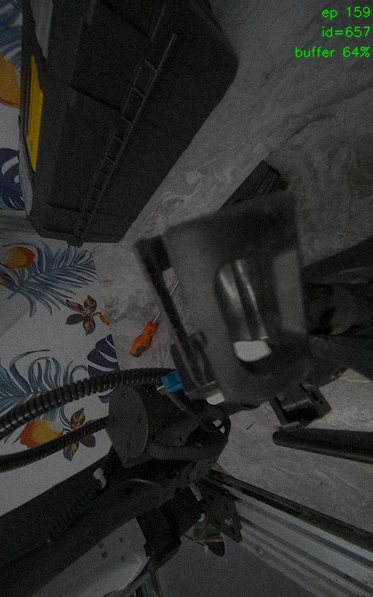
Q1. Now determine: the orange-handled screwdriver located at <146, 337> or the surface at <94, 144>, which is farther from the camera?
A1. orange-handled screwdriver located at <146, 337>

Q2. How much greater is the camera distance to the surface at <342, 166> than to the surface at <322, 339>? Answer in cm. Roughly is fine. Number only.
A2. 13

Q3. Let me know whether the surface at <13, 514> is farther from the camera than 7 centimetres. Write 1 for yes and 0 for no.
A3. 1

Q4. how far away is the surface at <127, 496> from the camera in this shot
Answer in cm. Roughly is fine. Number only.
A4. 18

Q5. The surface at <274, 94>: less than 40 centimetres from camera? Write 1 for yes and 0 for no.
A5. 1

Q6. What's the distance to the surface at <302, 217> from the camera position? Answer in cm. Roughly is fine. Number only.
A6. 23

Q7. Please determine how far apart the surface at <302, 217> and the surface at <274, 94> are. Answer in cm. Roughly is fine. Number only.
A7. 15

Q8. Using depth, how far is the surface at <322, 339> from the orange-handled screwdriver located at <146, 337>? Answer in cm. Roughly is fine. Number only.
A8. 43

